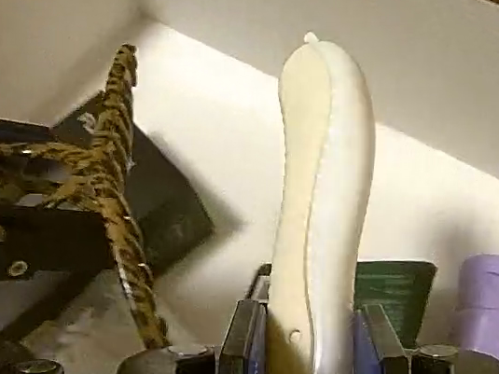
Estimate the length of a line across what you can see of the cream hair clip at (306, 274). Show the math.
Actual size ≈ 1.8 cm
Opposite edges: (271, 272), (354, 277)
Size in pixels = √((354 - 271)² + (277 - 272)²) = 83 px
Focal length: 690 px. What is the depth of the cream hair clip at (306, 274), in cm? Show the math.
Distance from the camera = focal length × actual size / size in pixels = 690 × 1.8 / 83 = 15.0 cm
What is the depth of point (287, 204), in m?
0.16
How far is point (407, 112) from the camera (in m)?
0.32
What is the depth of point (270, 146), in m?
0.34
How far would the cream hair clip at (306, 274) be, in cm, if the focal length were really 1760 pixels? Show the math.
Distance from the camera = focal length × actual size / size in pixels = 1760 × 1.8 / 83 = 38.2 cm
